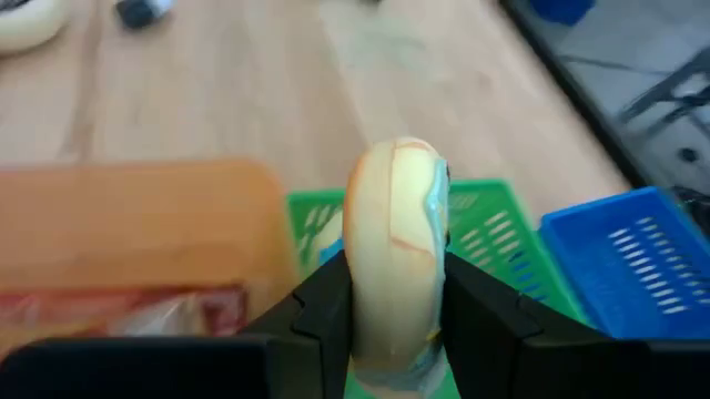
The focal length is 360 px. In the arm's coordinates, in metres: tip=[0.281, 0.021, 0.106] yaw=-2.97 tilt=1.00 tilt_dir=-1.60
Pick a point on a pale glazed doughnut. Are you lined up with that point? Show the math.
Pale glazed doughnut: at (396, 239)
Where the gripper would land if lowered straight down: (391, 261)
Offset right in the image ≈ -0.010 m
Offset up in the image ≈ -0.008 m (measured in the arm's xy plane; from this camera angle, the point appears above the landing spot)
Image right, in the arm's axes = (cos(yaw), sin(yaw)) = (cos(-2.97), sin(-2.97)) = (-0.985, -0.171)
Image up, in the arm's axes = (-sin(yaw), cos(yaw)) = (0.171, -0.985)
Move = offset right × image right + offset up × image up = -0.010 × (-0.985, -0.171) + (-0.008) × (0.171, -0.985) = (0.008, 0.010) m
New position = tip + move = (0.281, 0.021) + (0.008, 0.010) = (0.289, 0.031) m
Distance to move = √(0.008² + 0.010²) = 0.013 m
Lined up (within 0.02 m)? 0.013 < 0.02, so yes
